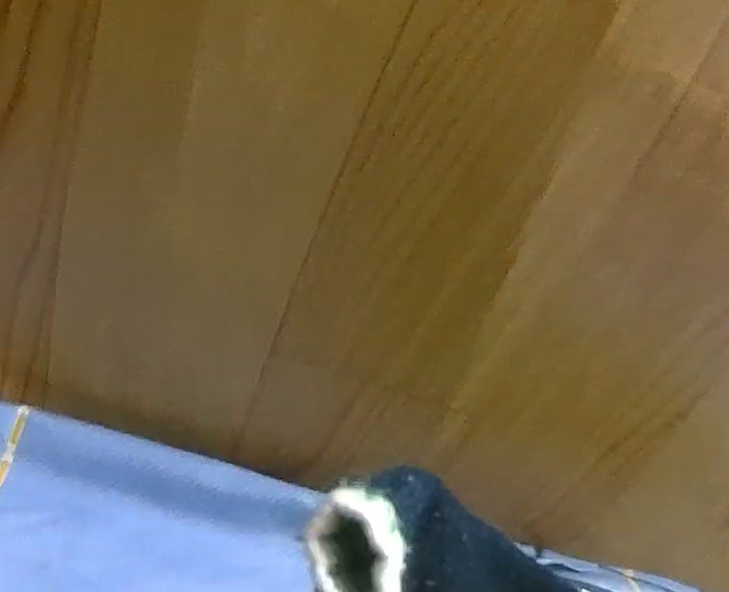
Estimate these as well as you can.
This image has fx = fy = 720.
> Say whether pixel (135, 502) sits closer to the lens than pixel (381, 14) does.
No.
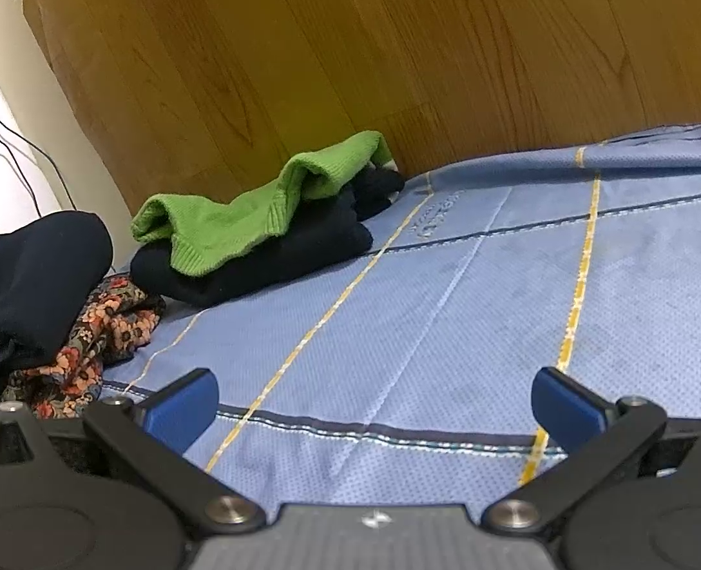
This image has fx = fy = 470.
> Say whether pixel (616, 301) sits closer to the lens than pixel (212, 6) does.
Yes.
